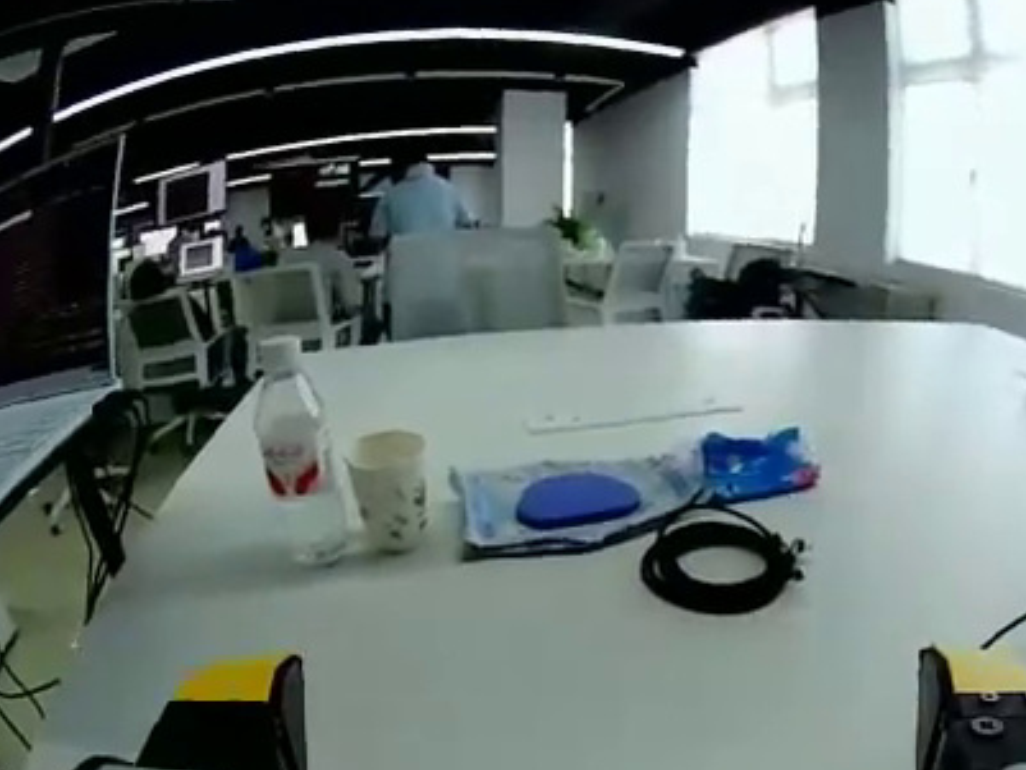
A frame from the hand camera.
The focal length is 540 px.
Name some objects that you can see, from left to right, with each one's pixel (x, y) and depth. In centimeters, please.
- office chair: [172, 351]; 211.8 cm
- clear plastic water bottle: [292, 438]; 35.0 cm
- office chair: [295, 300]; 207.4 cm
- white paper cup: [387, 466]; 37.7 cm
- office chair: [423, 277]; 125.6 cm
- office chair: [513, 277]; 131.4 cm
- blue oval object: [564, 500]; 46.8 cm
- green potted plant: [574, 231]; 367.5 cm
- office chair: [635, 290]; 278.9 cm
- coiled black cable: [697, 525]; 43.8 cm
- blue plastic package: [735, 469]; 52.8 cm

